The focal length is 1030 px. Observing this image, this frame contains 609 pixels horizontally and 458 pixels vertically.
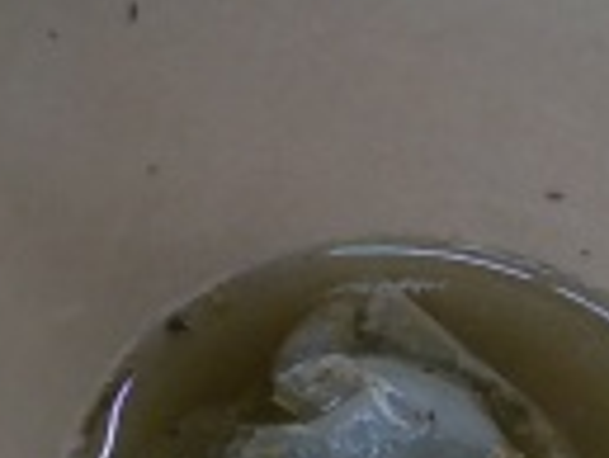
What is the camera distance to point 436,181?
0.093 meters

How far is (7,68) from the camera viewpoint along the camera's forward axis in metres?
0.075

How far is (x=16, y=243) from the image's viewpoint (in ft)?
0.260

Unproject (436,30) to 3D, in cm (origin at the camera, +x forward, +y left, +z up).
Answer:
(8.5, -1.1, 1.6)

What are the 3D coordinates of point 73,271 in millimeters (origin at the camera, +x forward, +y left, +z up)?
(85, 19, -4)

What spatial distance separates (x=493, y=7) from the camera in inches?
3.25

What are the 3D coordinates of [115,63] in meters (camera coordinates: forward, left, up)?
(0.080, 0.015, 0.013)

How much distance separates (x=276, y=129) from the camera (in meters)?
0.090

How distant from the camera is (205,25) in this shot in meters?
0.083

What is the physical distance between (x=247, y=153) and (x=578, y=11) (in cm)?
2.9

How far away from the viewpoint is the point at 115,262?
3.49 inches

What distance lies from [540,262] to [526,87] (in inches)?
0.69

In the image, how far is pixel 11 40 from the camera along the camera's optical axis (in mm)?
74

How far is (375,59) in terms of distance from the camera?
8.7 cm
